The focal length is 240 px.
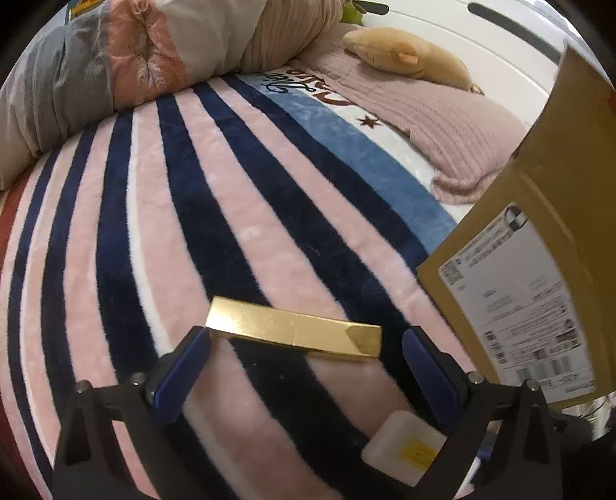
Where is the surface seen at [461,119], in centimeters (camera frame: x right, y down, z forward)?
(19.3, -17.8, 20.9)

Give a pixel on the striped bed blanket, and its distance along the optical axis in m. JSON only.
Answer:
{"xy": [231, 215], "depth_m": 0.158}

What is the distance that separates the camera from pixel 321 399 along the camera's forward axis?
0.348 ft

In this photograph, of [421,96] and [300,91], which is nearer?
[421,96]

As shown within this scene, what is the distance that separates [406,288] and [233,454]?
0.147 meters

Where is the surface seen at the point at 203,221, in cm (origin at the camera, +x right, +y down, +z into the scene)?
(-7.2, -2.7, 15.1)

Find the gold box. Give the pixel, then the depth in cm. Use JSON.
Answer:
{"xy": [295, 333], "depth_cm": 11.4}

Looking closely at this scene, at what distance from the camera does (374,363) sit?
12.1 cm

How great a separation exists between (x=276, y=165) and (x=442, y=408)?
0.206 metres

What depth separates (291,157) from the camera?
20.7 cm

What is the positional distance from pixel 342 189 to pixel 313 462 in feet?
0.642

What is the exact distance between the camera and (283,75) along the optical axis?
36.5 cm

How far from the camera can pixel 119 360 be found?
0.299 feet

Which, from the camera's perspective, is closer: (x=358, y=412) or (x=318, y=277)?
(x=358, y=412)

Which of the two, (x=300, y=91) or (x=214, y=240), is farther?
(x=300, y=91)

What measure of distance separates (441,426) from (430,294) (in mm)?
93

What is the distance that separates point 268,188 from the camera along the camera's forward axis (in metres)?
0.178

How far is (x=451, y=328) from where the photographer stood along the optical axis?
0.464 feet

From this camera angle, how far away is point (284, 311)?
12.0 cm
